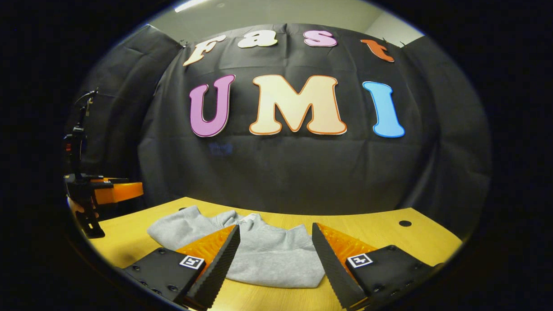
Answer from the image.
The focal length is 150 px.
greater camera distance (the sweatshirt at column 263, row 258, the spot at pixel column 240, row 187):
the spot at pixel column 240, row 187
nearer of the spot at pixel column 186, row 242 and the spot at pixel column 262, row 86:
the spot at pixel column 186, row 242
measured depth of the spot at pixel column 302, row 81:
20.6 inches
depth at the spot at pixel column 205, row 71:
23.9 inches
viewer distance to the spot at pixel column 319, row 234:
4.5 inches
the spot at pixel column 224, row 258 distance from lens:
3.0 inches
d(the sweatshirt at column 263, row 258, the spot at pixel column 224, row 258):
9.8 inches
